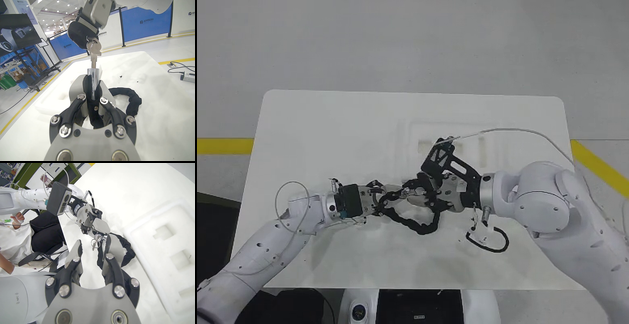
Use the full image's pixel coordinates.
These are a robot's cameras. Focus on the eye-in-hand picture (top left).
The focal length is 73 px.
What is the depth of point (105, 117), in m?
0.08
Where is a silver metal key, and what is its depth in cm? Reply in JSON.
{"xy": [94, 49], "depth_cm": 11.9}
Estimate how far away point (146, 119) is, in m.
0.17
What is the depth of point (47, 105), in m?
0.24
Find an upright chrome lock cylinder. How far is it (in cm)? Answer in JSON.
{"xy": [93, 79], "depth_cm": 10.7}
